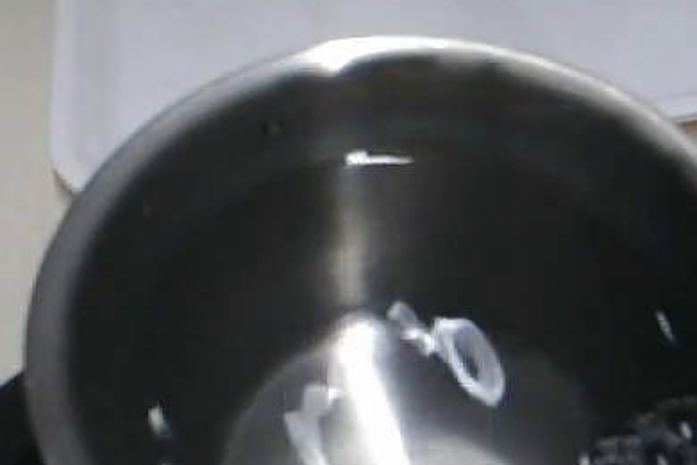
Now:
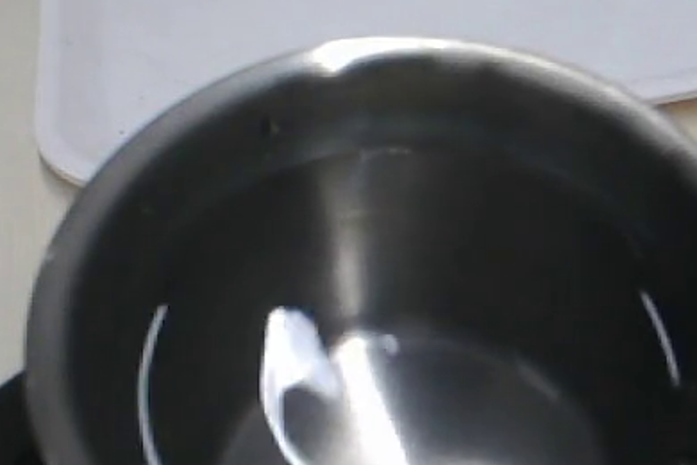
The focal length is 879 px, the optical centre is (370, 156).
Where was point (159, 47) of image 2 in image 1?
[172, 64]
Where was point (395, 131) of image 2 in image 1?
moved
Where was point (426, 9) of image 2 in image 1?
[436, 28]
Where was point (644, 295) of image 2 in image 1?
moved
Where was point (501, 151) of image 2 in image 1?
moved
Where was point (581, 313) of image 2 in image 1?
moved
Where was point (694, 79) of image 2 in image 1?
out of view
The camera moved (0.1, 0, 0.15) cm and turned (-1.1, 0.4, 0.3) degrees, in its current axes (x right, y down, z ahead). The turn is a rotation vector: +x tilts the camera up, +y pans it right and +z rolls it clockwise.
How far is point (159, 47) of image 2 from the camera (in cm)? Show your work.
Match in image 1: (172, 64)
Lens distortion: small
Without the rotation = (172, 64) rotated by (1.1, -0.4, -0.3) degrees = (165, 48)
Parallax in x = 165 - 159 = 6 px, too small to triangulate
Depth: about 28.1 cm
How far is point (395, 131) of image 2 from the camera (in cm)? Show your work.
Match in image 1: it moved, so can't triangulate
Depth: about 11.1 cm
